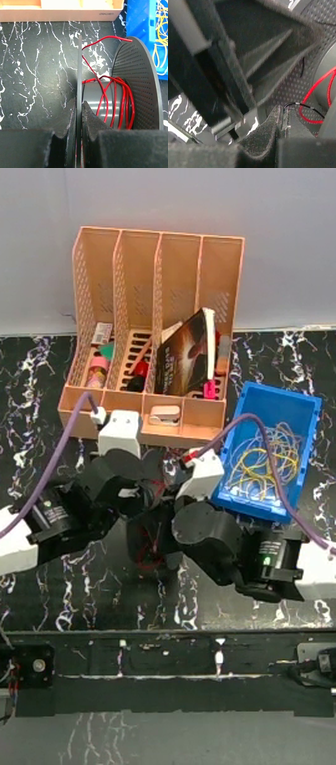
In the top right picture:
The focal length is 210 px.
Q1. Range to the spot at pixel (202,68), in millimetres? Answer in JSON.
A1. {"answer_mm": 91}

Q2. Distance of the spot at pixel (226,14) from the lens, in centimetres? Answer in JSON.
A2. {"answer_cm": 10.3}

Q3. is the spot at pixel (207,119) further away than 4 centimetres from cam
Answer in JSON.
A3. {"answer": true}

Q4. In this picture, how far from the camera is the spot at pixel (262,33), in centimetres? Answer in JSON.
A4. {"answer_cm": 12.1}

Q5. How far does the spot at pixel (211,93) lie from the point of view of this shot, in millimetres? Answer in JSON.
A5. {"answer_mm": 92}

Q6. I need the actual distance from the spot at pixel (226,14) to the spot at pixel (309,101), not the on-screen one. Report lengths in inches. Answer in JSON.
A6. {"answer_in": 4.3}

